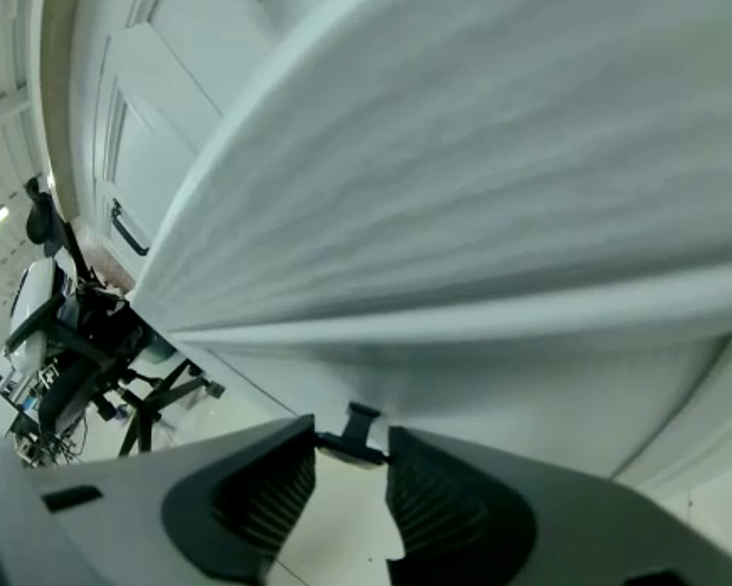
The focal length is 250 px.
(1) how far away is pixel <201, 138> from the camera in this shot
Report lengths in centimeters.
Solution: Roughly 16.7 centimeters.
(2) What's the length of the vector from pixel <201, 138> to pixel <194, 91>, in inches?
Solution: I'd say 1.5 inches.
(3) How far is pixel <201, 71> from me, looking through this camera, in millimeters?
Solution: About 124 millimeters from the camera.
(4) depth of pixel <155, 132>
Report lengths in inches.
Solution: It's roughly 6.9 inches from the lens.
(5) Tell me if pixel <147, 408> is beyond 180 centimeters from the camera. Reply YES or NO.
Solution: NO
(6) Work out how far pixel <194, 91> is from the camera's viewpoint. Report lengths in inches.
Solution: 5.4 inches from the camera.
